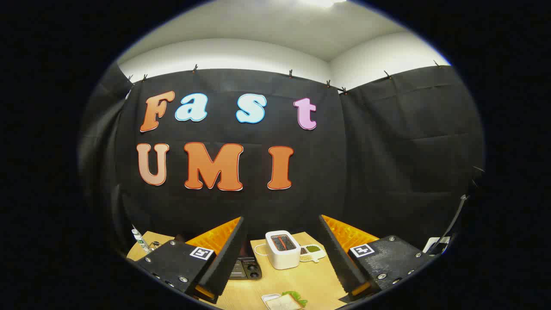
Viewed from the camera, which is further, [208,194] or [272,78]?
[272,78]

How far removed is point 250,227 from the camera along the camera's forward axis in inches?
30.77

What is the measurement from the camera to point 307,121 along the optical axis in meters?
0.971

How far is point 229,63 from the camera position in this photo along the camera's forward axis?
1198 millimetres

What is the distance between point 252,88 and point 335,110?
2.357ft

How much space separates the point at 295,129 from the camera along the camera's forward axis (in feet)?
3.064

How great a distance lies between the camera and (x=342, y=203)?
1.018m

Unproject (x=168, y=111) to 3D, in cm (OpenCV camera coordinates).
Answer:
(-73.6, -37.1, 65.8)

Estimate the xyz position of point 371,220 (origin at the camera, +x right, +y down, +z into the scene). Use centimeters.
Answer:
(66.4, 49.2, 76.9)

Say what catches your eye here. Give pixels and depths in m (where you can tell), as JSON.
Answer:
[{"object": "white bottle", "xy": [140, 240]}, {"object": "white pop-up toaster", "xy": [282, 249], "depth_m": 0.455}, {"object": "dark toaster oven", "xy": [245, 267]}, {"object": "light wooden bench", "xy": [301, 280]}, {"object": "small white tray", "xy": [268, 298]}, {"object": "thin white cord", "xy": [260, 254]}]

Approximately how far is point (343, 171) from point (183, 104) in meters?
1.296

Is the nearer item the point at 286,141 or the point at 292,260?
the point at 292,260

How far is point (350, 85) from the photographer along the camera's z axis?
1343mm

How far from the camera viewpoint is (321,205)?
95.8 centimetres

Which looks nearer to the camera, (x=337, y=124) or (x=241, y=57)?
(x=337, y=124)

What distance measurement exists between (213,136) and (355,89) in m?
1.246

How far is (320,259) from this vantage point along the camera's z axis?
19.75 inches

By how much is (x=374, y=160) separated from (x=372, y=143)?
0.151 m
